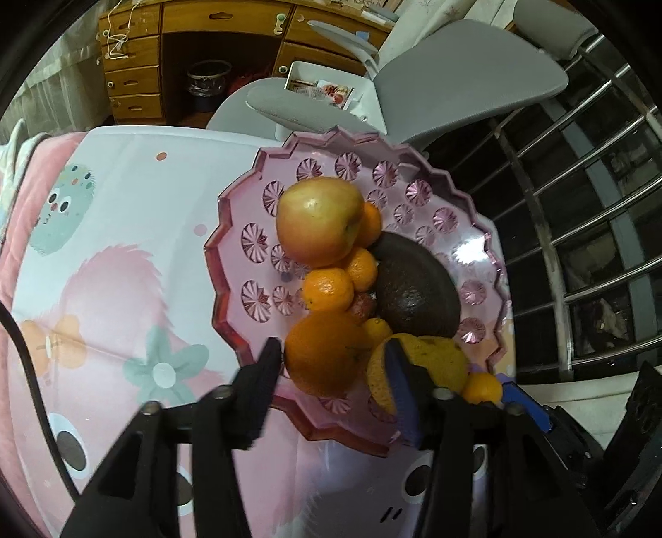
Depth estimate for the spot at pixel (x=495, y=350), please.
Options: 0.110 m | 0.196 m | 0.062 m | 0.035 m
0.196 m
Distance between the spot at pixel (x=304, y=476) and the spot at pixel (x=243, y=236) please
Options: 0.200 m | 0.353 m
0.200 m
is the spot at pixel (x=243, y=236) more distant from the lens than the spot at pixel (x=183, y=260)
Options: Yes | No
No
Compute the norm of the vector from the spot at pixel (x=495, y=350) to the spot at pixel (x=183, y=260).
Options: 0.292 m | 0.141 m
0.292 m
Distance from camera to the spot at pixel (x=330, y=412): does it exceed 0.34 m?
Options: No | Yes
No
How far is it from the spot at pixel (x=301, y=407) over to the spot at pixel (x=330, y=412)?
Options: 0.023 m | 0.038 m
0.023 m
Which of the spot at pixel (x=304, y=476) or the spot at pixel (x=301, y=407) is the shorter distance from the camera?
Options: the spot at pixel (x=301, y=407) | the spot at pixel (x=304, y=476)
the spot at pixel (x=301, y=407)
